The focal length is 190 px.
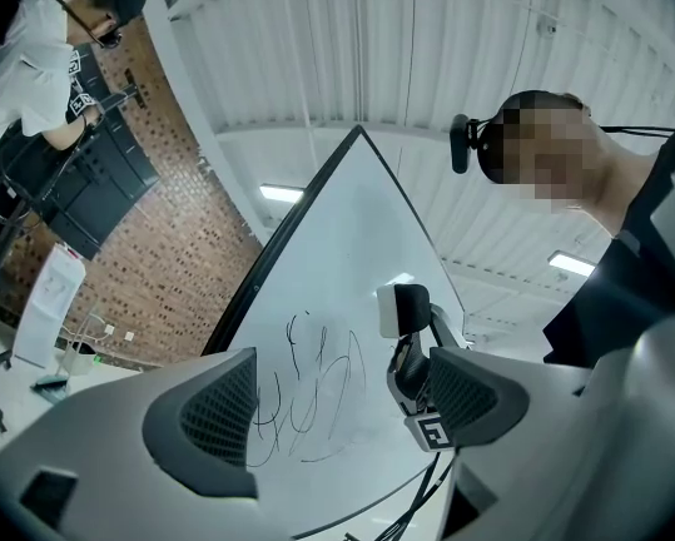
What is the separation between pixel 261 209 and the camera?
10.071 feet

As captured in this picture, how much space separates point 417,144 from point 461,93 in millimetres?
536

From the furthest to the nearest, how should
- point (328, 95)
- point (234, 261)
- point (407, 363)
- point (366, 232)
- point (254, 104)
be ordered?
1. point (234, 261)
2. point (254, 104)
3. point (328, 95)
4. point (366, 232)
5. point (407, 363)

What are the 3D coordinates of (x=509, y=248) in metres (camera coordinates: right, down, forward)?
(2.222, -0.243, 1.906)

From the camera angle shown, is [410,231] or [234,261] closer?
[410,231]

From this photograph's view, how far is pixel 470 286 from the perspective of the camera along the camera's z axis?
2826 millimetres

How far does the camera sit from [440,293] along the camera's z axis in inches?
27.81

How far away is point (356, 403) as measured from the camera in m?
0.317

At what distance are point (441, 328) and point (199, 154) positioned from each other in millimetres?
2676

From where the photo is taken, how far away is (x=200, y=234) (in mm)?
2121

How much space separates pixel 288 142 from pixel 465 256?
2.717m

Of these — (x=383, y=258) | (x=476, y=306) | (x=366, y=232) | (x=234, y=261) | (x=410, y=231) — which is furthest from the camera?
(x=476, y=306)

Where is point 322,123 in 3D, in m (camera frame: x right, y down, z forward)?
(-0.151, -1.334, 1.426)

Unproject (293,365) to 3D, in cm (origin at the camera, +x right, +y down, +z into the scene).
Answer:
(-5.9, 12.8, 24.0)

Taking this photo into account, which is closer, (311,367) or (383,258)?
(311,367)

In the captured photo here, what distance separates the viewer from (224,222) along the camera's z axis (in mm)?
2451

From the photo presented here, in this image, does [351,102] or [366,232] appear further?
[351,102]

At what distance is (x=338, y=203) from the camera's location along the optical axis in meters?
0.326

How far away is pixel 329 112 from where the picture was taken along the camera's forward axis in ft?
4.515

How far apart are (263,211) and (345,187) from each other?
10.558 ft

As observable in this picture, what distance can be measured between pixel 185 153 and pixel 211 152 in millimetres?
354

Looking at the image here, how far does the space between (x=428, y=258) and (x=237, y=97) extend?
2422 mm

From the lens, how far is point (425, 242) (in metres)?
0.626
